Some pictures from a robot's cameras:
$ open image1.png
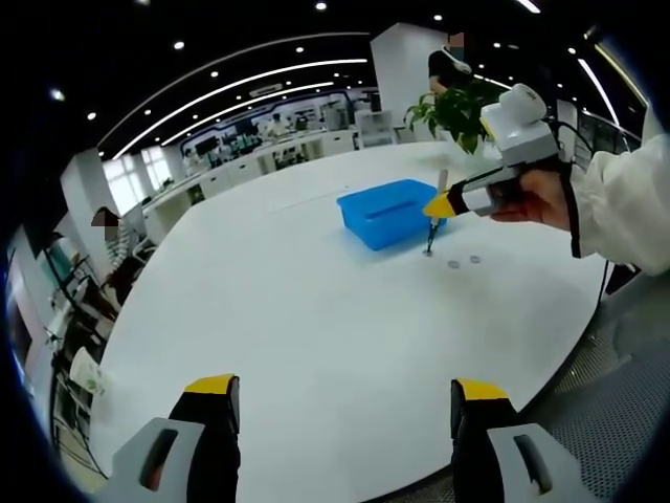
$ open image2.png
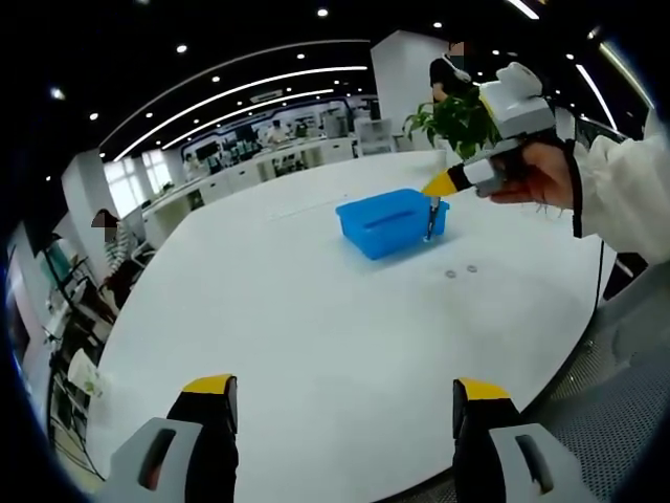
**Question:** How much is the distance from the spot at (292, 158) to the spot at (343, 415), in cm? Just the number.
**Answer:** 472.4

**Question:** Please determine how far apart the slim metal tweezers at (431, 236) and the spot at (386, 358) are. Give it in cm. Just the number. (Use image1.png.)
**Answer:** 17.6

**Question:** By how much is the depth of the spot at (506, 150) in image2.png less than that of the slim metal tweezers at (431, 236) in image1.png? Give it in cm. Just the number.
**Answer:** 14.1

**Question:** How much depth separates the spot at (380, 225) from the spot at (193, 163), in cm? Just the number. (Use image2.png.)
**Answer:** 356.1

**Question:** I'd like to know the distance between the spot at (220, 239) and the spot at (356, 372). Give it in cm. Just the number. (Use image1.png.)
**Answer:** 45.5

